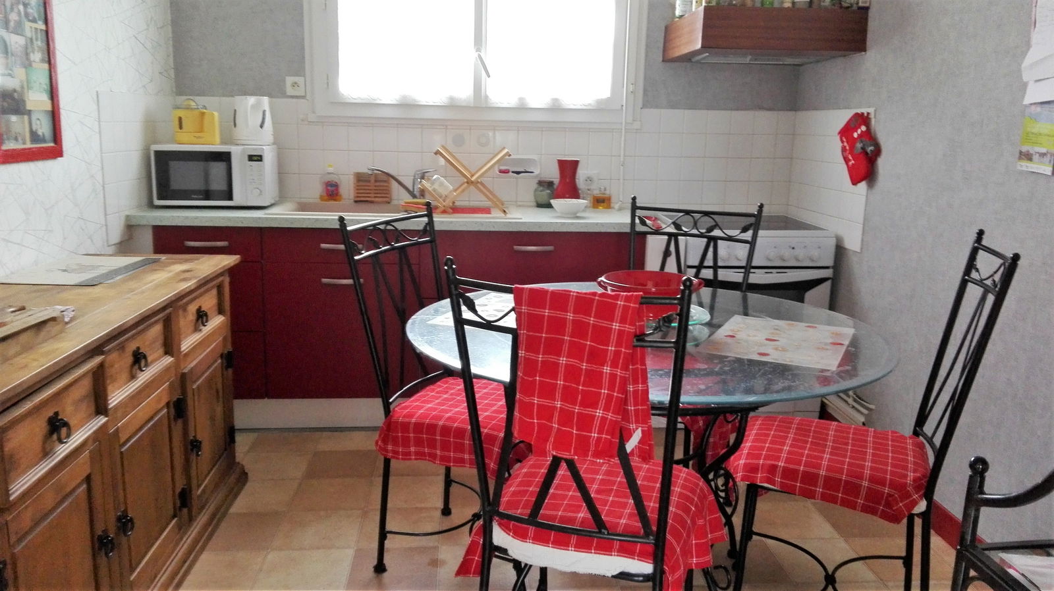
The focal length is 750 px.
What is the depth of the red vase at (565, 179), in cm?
338.5
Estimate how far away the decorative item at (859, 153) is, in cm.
284.2
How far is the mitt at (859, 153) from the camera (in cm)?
284.2
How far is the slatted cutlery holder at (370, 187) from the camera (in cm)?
340.1
